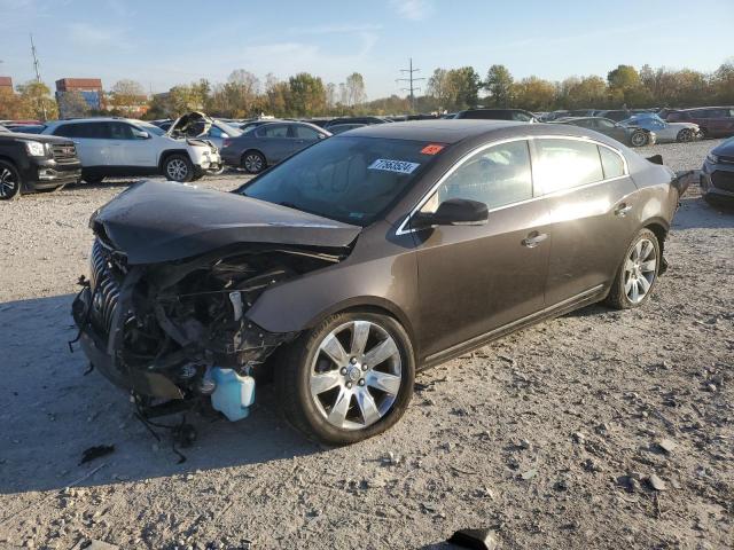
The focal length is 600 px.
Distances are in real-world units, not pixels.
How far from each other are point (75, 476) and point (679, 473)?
2.99m

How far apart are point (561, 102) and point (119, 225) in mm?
78546

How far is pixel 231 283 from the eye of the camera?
2957 mm

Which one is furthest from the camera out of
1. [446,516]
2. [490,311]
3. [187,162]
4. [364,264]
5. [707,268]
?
[187,162]

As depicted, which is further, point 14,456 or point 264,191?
point 264,191

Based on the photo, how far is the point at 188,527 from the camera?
8.52 ft

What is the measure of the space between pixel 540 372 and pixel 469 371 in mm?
483

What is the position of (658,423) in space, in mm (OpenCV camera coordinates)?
(1671, 850, 3420)

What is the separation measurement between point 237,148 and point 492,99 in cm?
6801

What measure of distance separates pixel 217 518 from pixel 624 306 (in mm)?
3914

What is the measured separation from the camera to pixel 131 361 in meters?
2.94

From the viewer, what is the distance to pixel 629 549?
2443 mm

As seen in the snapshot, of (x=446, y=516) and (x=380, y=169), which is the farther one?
(x=380, y=169)

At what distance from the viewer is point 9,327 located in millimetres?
4746

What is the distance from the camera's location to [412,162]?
3760mm

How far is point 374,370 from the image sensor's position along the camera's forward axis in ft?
10.8

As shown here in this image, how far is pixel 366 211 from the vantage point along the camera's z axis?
354 cm

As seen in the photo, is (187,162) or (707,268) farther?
(187,162)

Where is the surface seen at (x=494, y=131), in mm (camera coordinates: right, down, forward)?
(864, -972, 4035)

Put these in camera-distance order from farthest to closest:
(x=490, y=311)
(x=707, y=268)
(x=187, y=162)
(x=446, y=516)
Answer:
1. (x=187, y=162)
2. (x=707, y=268)
3. (x=490, y=311)
4. (x=446, y=516)

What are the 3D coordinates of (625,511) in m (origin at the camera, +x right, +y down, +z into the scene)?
(1.16, 1.06, 2.67)

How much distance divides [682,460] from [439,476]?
127 centimetres

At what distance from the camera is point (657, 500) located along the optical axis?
2.75m
